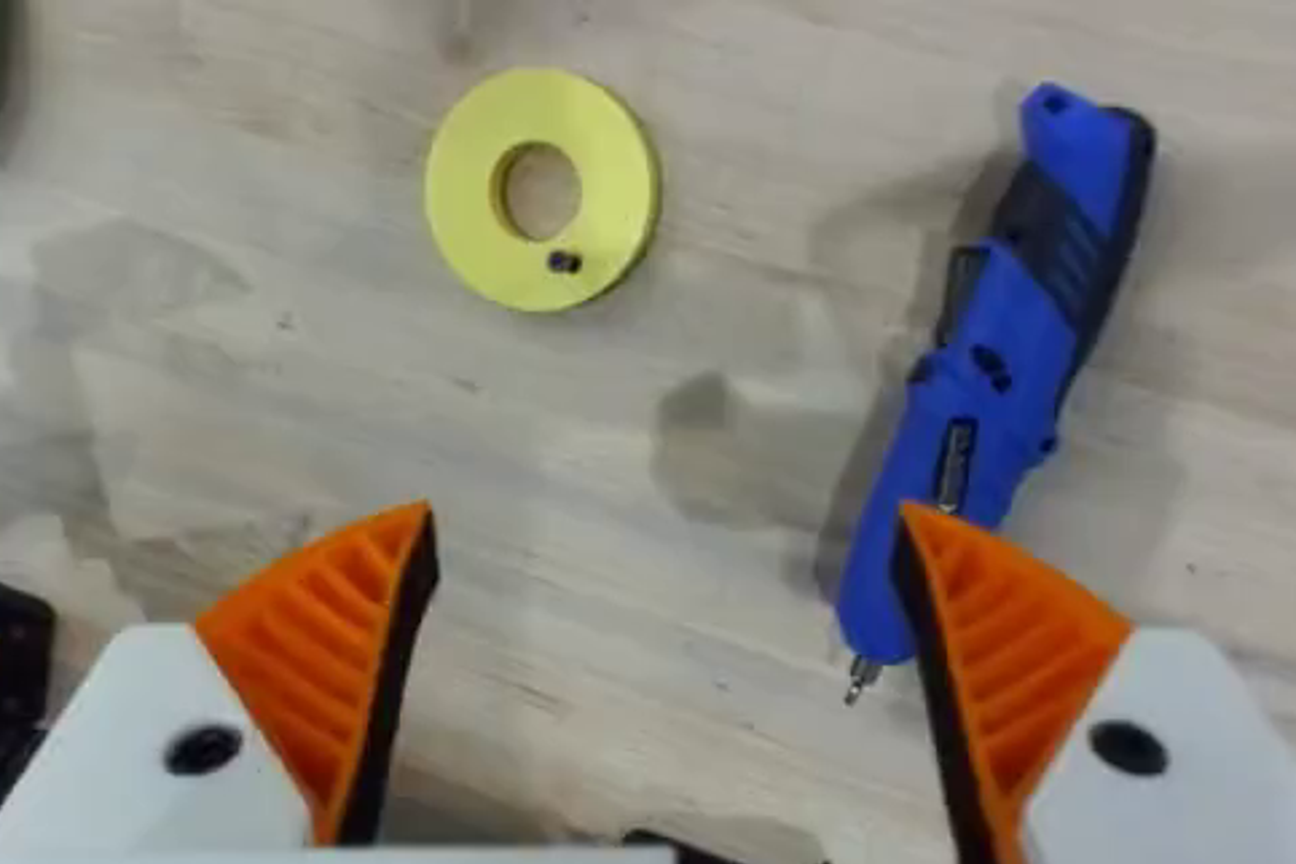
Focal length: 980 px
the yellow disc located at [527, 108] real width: 89 millimeters.
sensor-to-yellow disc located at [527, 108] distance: 360 millimeters.
